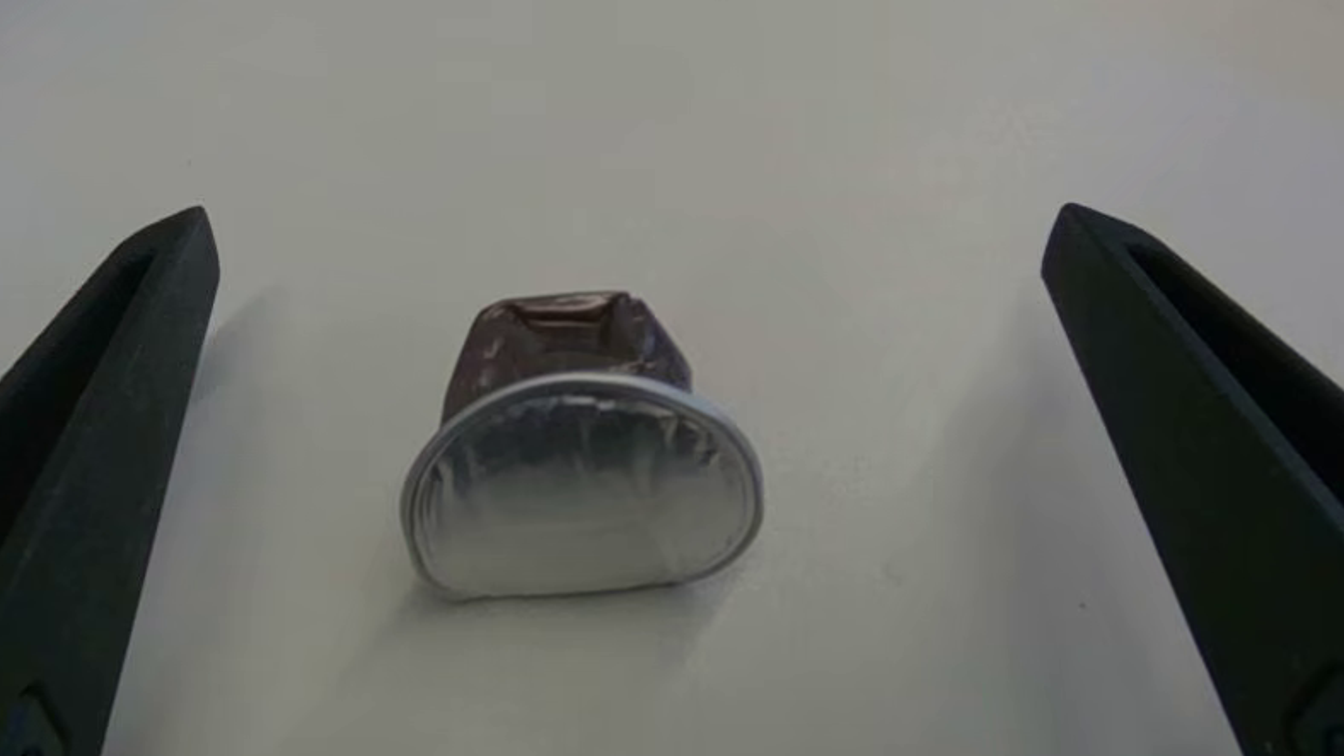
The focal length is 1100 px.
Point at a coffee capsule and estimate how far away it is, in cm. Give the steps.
Position in the image: (580, 465)
Endpoints: (417, 456), (740, 431)
Span in the image = sqrt((740 - 417)^2 + (456 - 431)^2) = 324 px
Actual span ≈ 3.1 cm
Depth = focal length * actual span / span in the image = 1100 * 3.1 / 324 = 10.5 cm
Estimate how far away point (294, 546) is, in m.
0.131
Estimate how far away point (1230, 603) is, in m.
0.088
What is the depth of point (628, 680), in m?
0.122
